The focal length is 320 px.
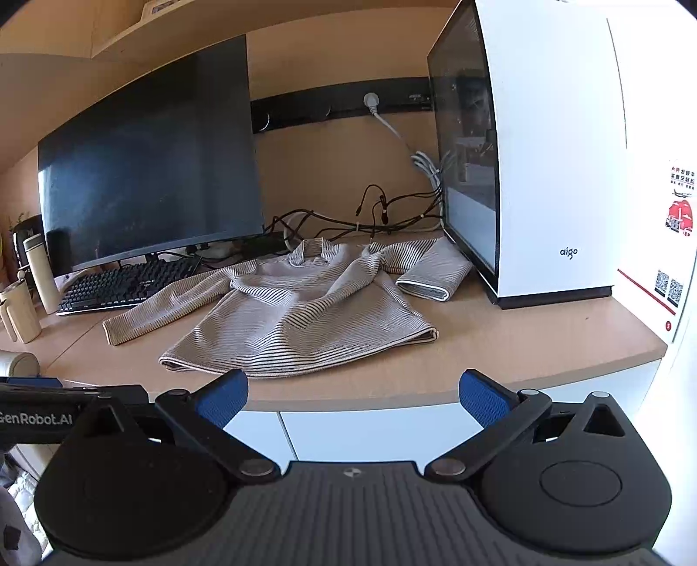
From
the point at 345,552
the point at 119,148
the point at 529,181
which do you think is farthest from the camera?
the point at 119,148

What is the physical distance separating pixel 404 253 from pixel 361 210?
0.273 meters

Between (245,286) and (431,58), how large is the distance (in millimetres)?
576

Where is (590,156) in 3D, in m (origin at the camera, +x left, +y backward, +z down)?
(-0.302, -0.303, -0.180)

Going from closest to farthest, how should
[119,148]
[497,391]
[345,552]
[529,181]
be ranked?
[345,552] < [497,391] < [529,181] < [119,148]

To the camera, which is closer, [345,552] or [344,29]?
[345,552]

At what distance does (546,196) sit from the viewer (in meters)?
0.333

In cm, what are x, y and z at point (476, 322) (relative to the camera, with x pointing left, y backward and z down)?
(-15.4, -38.3, 2.9)

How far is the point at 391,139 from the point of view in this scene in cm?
70.2

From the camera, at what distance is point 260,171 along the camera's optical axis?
0.758 meters

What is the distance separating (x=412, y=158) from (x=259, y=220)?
1.252 feet

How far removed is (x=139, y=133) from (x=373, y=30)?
0.589 m

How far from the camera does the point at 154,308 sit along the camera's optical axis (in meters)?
0.511

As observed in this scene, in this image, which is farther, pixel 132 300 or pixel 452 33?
pixel 132 300

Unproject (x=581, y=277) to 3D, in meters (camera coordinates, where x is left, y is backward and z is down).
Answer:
(-0.324, -0.378, -0.031)

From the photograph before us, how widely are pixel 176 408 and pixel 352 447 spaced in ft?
0.901

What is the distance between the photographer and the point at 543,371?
11.23 inches

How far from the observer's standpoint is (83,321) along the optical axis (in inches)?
21.64

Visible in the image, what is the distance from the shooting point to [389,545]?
3.8cm

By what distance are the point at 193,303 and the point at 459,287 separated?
0.431m

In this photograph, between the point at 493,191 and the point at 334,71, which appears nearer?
the point at 493,191

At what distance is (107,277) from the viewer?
26.02 inches

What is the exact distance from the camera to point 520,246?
14.38 inches
